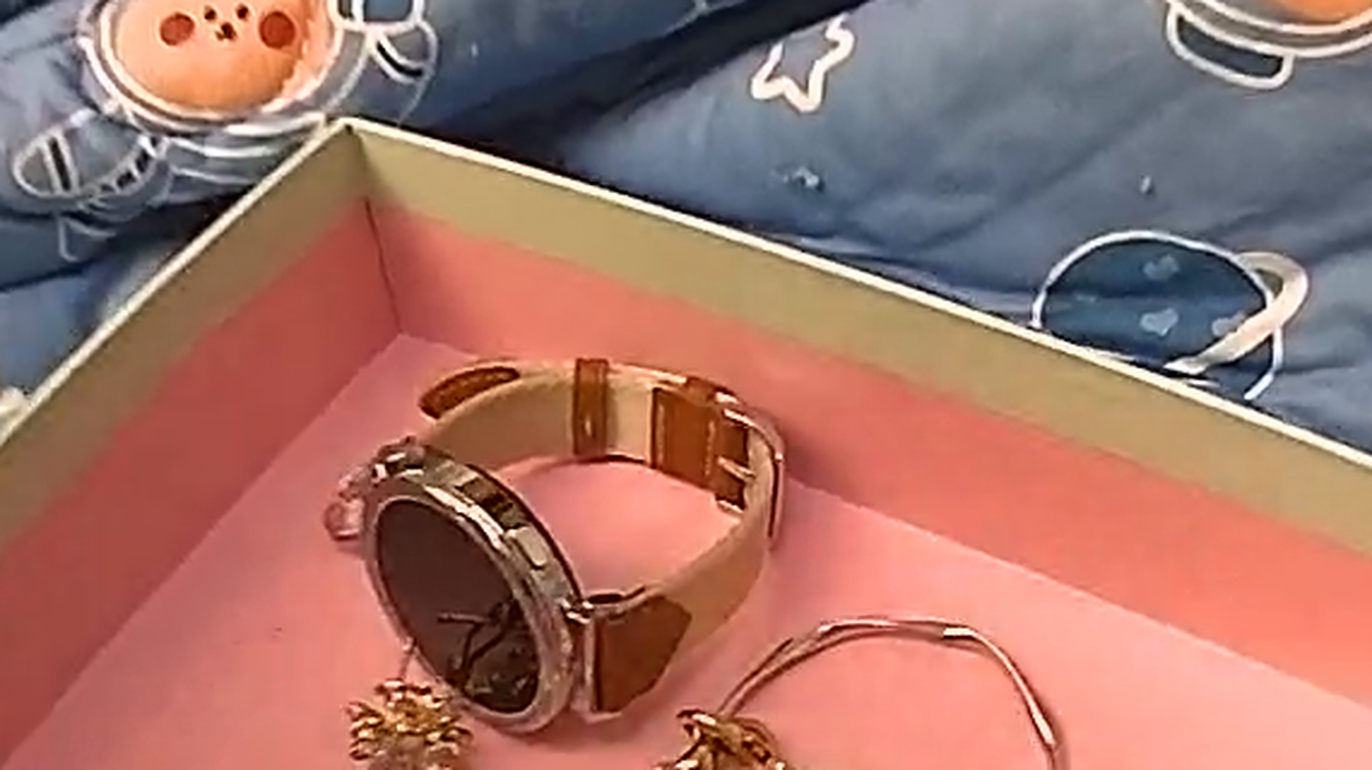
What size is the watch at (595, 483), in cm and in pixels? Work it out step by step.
True size ≈ 6.2 cm
Edges: (428, 675), (688, 378)
Size in pixels = √((688 - 428)² + (675 - 378)²) = 395 px
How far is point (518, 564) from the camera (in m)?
0.190
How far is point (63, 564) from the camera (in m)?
0.212
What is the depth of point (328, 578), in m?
0.235
